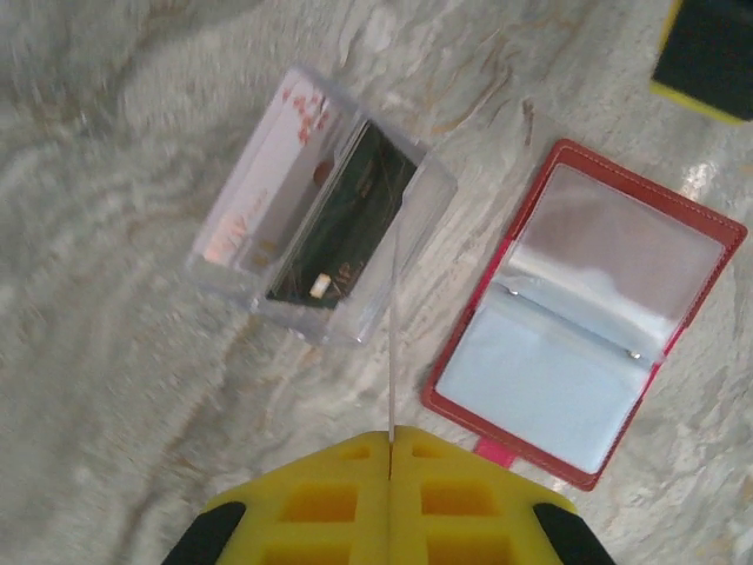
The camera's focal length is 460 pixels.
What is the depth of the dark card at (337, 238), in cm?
21.4
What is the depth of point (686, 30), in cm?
13.7
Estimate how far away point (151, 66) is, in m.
0.255
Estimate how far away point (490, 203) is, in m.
0.245
